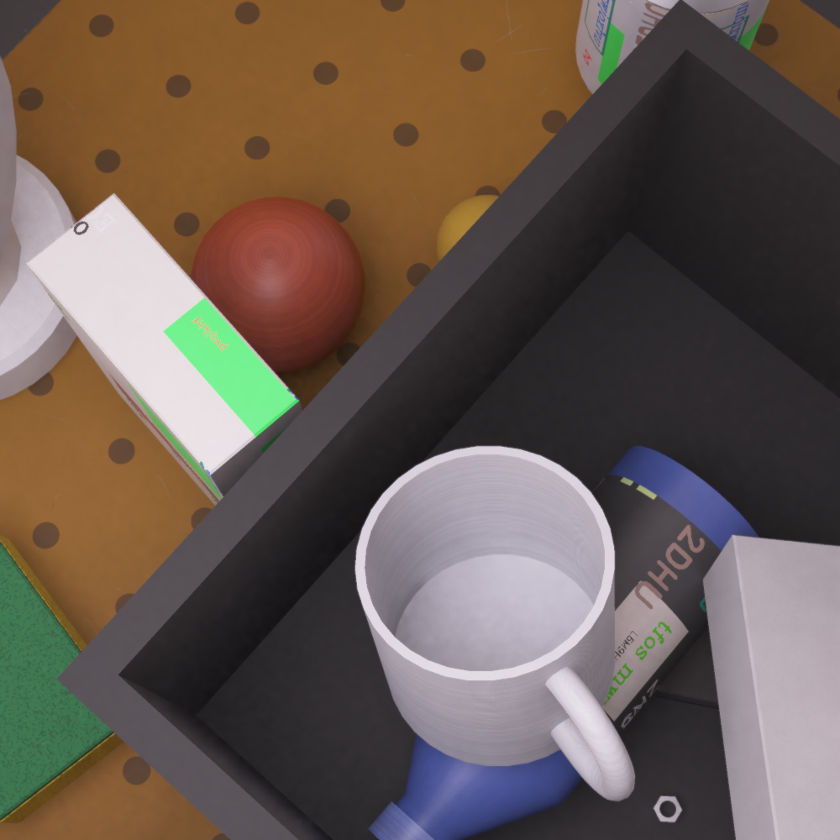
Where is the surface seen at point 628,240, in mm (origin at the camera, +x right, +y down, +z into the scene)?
(90, -77, 700)

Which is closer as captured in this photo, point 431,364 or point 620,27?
point 431,364

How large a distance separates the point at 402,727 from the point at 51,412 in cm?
19.9

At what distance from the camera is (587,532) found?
537 mm

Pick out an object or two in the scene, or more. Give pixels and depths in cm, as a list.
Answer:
- ball (283, 279): 62.7 cm
- nut (674, 804): 63.6 cm

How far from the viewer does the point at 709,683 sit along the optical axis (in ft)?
2.116

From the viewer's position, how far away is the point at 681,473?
600mm

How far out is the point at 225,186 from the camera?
28.00 inches

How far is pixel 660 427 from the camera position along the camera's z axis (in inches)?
26.76

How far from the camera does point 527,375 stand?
0.686 m

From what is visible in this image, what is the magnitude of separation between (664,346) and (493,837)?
0.215 metres

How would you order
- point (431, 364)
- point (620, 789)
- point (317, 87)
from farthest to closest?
1. point (317, 87)
2. point (431, 364)
3. point (620, 789)

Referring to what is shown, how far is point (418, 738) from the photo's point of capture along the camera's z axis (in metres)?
0.599

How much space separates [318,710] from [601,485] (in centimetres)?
14.6

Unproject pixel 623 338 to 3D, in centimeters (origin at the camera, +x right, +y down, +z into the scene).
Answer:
(8.7, -3.4, 68.9)

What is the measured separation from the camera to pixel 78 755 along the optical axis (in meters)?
0.613

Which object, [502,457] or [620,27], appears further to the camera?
[620,27]

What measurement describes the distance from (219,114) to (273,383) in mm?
240
